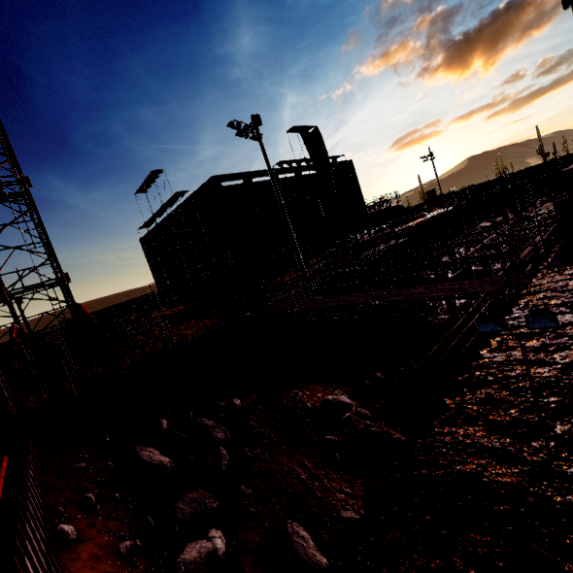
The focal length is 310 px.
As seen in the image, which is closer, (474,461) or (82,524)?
(474,461)

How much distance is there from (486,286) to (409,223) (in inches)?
1688

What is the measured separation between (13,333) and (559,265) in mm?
20346

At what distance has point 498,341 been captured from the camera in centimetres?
563

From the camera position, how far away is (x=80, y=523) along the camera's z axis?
7.78 m

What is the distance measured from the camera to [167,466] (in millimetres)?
9736

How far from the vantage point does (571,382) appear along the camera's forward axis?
4.01 meters

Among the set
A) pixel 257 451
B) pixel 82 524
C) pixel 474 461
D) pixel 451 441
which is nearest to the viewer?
pixel 474 461

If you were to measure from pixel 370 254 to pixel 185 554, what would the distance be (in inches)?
838

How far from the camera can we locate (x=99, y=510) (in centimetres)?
845

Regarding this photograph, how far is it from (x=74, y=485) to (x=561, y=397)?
38.0ft

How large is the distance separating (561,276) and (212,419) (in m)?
12.4

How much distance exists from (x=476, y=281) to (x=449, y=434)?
6.64 metres

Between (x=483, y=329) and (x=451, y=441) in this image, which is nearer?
(x=483, y=329)

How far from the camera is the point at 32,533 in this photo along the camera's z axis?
573 cm

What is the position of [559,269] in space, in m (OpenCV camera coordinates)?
(6.96, -0.45, 8.01)

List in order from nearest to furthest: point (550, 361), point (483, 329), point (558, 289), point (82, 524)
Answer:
point (483, 329) → point (550, 361) → point (558, 289) → point (82, 524)

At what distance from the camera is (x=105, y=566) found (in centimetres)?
703

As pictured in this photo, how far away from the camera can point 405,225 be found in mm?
46510

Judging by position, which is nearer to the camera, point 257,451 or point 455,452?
point 455,452

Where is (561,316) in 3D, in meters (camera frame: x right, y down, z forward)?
(5.00, 0.52, 5.73)

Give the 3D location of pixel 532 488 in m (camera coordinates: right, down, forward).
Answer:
(2.22, 1.82, 2.89)

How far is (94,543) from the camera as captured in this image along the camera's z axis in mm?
7462
